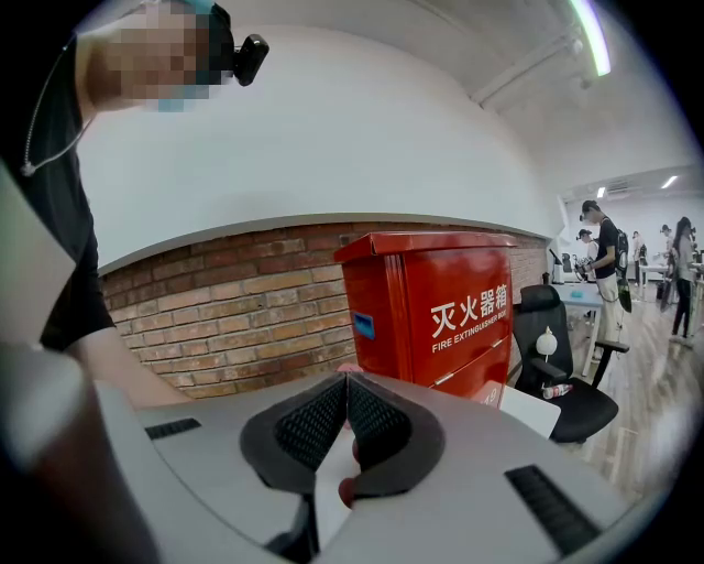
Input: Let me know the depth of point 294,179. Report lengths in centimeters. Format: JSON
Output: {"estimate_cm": 41.2}
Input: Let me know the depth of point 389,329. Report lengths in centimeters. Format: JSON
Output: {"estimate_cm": 19.7}
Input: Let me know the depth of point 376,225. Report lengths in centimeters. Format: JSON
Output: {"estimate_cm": 65.1}
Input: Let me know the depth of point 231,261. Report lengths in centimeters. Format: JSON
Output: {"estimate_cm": 49.0}
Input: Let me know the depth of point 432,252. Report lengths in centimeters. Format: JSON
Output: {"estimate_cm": 19.9}
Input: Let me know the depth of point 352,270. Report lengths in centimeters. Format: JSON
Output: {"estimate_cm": 28.3}
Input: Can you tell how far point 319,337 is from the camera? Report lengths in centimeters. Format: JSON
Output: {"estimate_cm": 58.5}
